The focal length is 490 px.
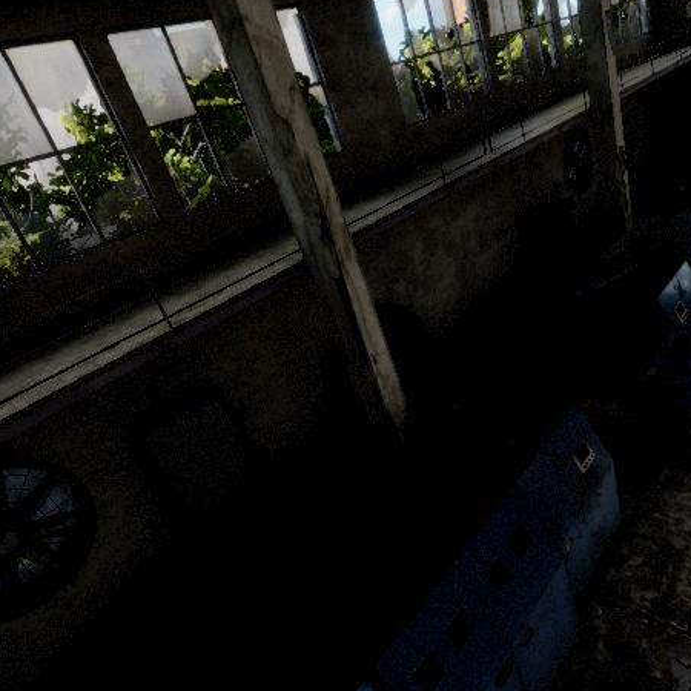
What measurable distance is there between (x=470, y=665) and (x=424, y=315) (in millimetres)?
8632

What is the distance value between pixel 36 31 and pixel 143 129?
5.22 ft

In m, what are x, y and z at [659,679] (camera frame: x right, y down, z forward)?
(2.90, 3.07, 4.44)

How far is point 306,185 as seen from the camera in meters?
5.72

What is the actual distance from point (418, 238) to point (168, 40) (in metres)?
6.27

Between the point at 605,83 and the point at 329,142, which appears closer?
the point at 605,83

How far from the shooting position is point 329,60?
943 centimetres

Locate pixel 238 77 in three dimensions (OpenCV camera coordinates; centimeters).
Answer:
(-117, -295, 547)

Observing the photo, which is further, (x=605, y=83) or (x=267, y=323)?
(x=605, y=83)

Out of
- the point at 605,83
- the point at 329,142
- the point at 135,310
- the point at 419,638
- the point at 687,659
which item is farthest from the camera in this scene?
the point at 329,142

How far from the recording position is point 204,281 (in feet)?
23.8

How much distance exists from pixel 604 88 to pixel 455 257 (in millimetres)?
4826

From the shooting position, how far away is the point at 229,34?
5.23m

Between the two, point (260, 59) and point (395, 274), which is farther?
point (395, 274)

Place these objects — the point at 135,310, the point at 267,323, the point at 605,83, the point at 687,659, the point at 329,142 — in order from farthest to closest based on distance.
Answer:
the point at 329,142, the point at 605,83, the point at 267,323, the point at 135,310, the point at 687,659

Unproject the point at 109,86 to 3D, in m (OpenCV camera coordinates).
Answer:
(-3.30, -3.63, 7.00)

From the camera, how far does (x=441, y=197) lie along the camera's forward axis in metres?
8.21

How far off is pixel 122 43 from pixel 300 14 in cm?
7530

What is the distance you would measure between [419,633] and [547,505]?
195 centimetres

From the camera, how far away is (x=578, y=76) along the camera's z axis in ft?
52.4

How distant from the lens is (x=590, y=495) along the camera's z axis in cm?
526

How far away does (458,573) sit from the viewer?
4.11 meters

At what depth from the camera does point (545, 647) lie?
458 centimetres
